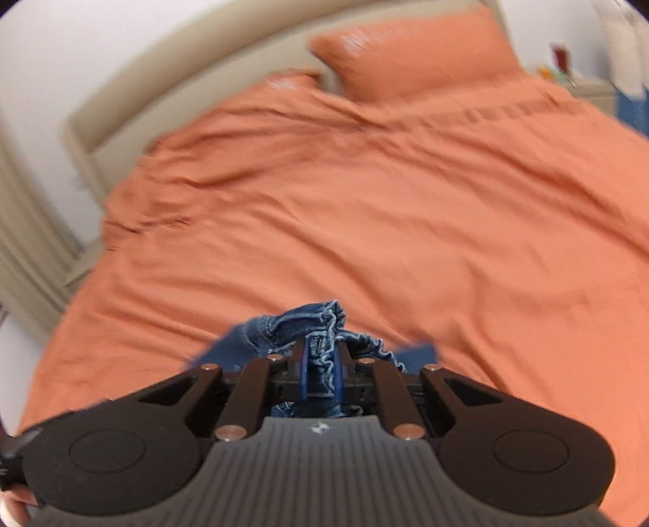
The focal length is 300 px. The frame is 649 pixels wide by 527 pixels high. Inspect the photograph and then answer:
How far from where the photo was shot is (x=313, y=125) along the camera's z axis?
2.315 feet

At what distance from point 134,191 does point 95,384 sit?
672 mm

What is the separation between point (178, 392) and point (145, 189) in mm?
953

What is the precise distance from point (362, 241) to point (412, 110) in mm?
464

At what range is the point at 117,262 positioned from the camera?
71.9cm

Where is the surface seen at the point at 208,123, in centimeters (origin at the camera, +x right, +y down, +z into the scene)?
(-33.2, -43.6, 75.6)

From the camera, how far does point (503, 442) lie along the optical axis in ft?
0.157

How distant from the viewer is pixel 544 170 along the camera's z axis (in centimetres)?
36.0

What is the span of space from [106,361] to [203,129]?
651 mm

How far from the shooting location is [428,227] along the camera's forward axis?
401 millimetres

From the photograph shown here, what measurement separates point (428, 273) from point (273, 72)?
92.9 centimetres

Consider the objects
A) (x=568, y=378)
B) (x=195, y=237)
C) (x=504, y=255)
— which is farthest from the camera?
(x=195, y=237)

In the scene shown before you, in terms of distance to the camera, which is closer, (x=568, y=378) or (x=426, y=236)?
(x=568, y=378)

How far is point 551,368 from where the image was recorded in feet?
0.709

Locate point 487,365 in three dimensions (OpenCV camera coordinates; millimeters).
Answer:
(155, 86, 247)

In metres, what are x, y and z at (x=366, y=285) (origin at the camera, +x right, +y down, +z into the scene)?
(0.053, 0.015, 0.370)

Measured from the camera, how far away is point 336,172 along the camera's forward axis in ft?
1.943

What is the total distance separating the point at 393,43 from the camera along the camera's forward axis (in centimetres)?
68.5

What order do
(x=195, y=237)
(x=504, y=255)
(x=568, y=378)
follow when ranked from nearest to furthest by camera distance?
(x=568, y=378)
(x=504, y=255)
(x=195, y=237)

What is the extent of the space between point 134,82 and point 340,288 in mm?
1190

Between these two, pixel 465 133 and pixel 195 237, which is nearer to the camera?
pixel 465 133

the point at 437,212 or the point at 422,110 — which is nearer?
the point at 437,212

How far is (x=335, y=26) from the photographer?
79.9 cm
